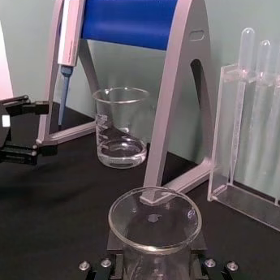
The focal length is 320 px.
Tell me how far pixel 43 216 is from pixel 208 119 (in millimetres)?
263

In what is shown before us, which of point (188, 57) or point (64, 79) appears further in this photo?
point (64, 79)

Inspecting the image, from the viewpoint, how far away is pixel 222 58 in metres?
0.453

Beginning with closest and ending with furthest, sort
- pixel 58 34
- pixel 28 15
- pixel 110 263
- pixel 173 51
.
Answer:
pixel 110 263
pixel 173 51
pixel 58 34
pixel 28 15

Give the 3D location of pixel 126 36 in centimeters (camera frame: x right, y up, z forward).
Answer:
(-1.8, 14.2, 43.6)

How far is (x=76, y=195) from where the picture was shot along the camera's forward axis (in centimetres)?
45.7

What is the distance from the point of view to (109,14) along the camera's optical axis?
18.03 inches

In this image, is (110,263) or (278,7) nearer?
(110,263)

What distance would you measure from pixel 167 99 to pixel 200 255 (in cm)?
25.8

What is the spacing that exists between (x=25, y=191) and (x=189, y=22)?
0.321m

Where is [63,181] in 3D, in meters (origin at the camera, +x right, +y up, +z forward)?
(-0.117, -0.064, 0.491)

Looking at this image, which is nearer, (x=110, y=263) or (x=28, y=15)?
(x=110, y=263)

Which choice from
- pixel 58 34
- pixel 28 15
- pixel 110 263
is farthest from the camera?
pixel 28 15

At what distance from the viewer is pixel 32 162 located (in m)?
0.359

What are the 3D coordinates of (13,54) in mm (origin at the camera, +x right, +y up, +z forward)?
(-391, 264, 983)

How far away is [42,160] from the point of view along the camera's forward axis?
1.809ft

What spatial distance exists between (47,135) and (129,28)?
27.0cm

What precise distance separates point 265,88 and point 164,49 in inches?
5.51

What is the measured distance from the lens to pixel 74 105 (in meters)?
0.790

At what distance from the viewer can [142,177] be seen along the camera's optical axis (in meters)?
0.503

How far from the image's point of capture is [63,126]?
0.700m

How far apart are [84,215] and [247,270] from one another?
20.5 centimetres

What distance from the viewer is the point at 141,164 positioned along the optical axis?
0.542 m
